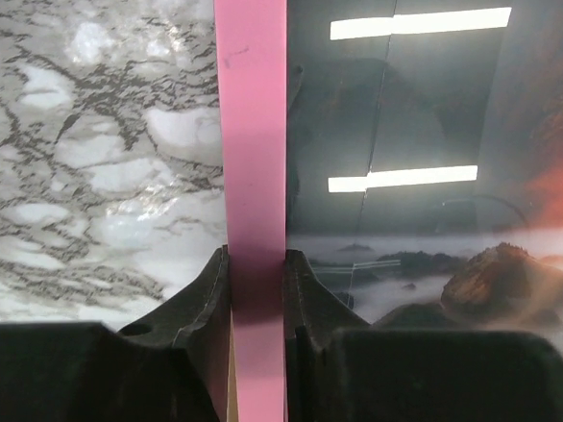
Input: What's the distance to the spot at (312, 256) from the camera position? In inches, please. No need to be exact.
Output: 7
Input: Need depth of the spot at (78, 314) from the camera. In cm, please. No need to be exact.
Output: 18
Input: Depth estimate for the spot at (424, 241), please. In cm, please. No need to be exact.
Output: 17
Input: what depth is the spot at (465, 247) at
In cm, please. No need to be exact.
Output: 17
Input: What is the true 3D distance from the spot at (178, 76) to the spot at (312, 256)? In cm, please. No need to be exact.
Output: 9
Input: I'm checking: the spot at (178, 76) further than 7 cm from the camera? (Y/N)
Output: Y
